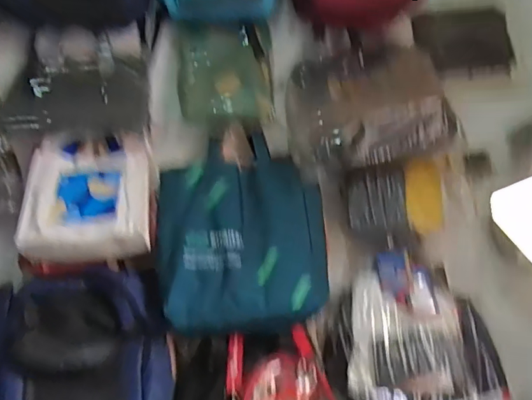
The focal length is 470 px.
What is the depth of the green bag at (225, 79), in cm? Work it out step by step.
Edges: (211, 24), (211, 124)
Actual size: about 27.0 cm
Size in pixels = 124 - 24 = 100 px
Distance = focal length * actual size / size in pixels = 470 * 27.0 / 100 = 126.9 cm
